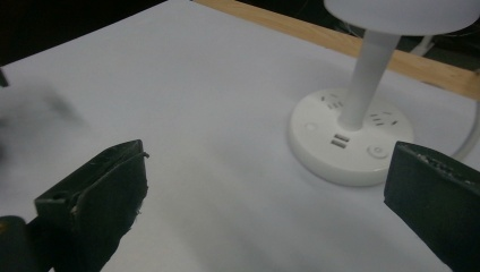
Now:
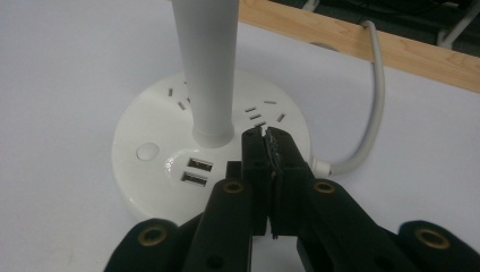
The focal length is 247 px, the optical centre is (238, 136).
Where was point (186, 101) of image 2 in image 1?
[332, 105]
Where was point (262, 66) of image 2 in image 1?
[379, 93]
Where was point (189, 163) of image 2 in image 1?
[335, 136]
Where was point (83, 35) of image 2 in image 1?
[257, 60]
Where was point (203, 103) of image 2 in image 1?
[355, 102]
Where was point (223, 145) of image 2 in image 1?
[356, 130]
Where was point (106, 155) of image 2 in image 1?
[276, 129]
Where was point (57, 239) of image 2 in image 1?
[253, 163]
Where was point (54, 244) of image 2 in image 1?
[252, 165]
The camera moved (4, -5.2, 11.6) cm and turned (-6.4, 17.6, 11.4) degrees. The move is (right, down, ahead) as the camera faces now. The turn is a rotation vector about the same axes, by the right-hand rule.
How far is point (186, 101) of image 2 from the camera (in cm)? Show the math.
Same point in image 1: (332, 105)
Lens distortion: small
Without the rotation = (332, 105) rotated by (6.4, -17.6, -11.4) degrees = (243, 69)
Parallax in x = 243 - 186 = 57 px
Pixels from centre = 243 - 238 = 5 px
Depth = (focal length * move right - pixels from centre * move ahead) / parallax = (247 * 4 - 5 * 11.6) / 57 = (988 - 58) / 57 = 930 / 57 = 16.3 cm
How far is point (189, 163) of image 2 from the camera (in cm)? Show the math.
Same point in image 1: (335, 136)
Lens distortion: small
Without the rotation = (335, 136) rotated by (6.4, -17.6, -11.4) degrees = (251, 98)
Parallax in y = 98 - 163 = -65 px
Pixels from centre = 98 - 136 = -38 px
Depth = (focal length * move down - pixels from centre * move ahead) / parallax = (247 * (-5.2) - (-38) * 11.6) / (-65) = (-1284.4 - (-440.8)) / (-65) = -843.6 / (-65) = 13.0 cm
